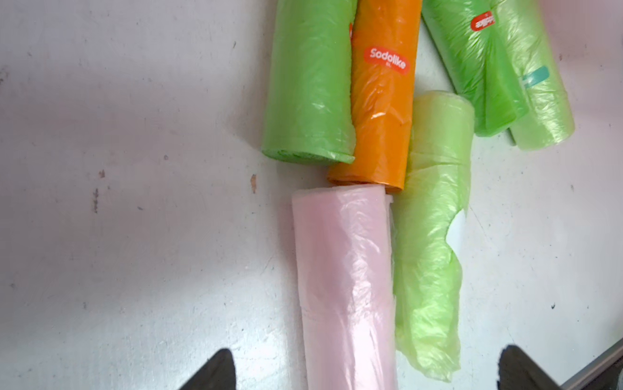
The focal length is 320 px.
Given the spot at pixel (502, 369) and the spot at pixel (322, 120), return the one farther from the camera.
spot at pixel (322, 120)
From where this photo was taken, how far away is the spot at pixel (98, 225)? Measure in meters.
0.160
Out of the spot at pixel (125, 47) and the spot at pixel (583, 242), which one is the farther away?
spot at pixel (583, 242)
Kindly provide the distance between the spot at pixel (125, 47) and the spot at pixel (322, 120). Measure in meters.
0.097
